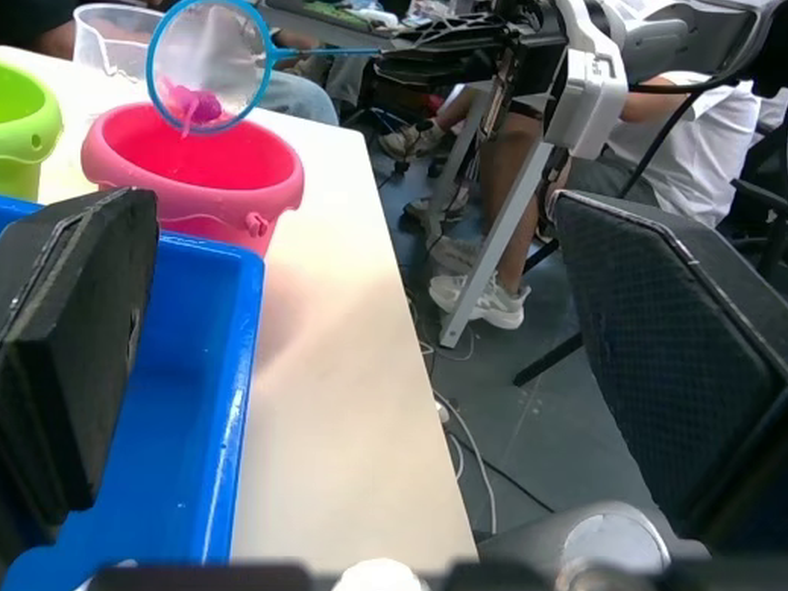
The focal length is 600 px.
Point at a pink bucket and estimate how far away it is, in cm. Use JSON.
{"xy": [234, 195], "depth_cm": 27.0}
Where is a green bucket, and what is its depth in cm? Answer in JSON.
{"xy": [0, 140], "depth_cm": 26.2}
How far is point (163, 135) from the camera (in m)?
0.329
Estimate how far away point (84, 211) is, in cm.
7.5
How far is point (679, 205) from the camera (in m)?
1.163
